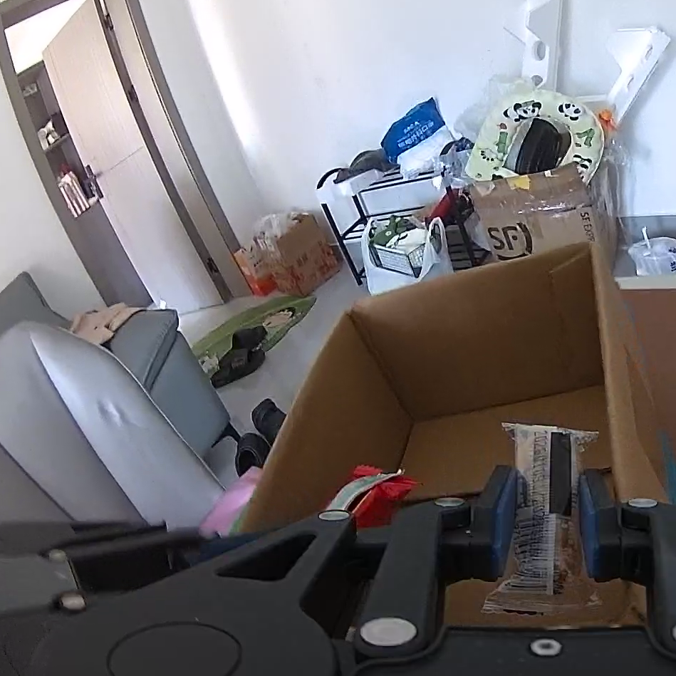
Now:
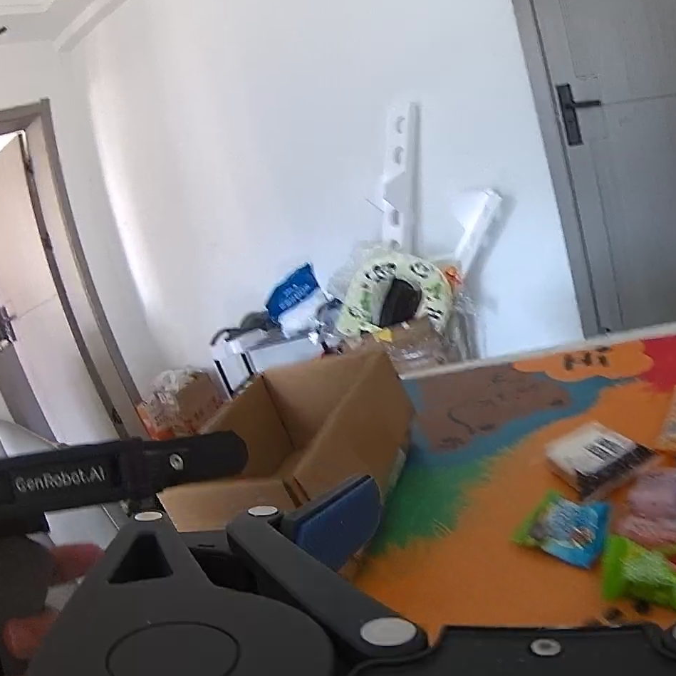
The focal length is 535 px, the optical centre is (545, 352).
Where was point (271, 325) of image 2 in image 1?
[387, 165]
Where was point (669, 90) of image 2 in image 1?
out of view
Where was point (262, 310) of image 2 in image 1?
[377, 149]
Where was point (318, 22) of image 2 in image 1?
out of view
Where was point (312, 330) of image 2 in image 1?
[435, 172]
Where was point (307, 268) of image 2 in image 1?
[431, 103]
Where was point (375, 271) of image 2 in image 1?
[515, 110]
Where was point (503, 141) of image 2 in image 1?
out of view
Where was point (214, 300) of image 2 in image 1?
[322, 139]
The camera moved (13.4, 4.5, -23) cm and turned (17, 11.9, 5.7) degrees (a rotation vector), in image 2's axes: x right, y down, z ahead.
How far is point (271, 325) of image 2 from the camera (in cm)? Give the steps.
Match in image 1: (387, 165)
Lens distortion: too large to triangulate
Depth ≈ 205.8 cm
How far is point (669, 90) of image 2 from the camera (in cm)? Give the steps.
Match in image 1: out of view, so can't triangulate
Depth ≈ 172.1 cm
